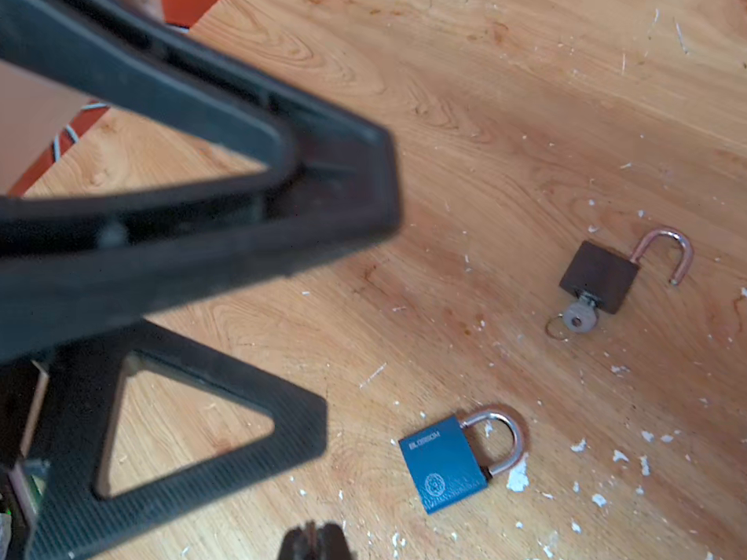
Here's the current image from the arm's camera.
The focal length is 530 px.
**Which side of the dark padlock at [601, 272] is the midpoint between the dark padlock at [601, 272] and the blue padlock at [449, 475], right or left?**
left

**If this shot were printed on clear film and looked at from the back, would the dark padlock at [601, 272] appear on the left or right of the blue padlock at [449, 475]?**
left

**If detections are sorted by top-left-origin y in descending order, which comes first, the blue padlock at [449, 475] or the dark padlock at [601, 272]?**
the blue padlock

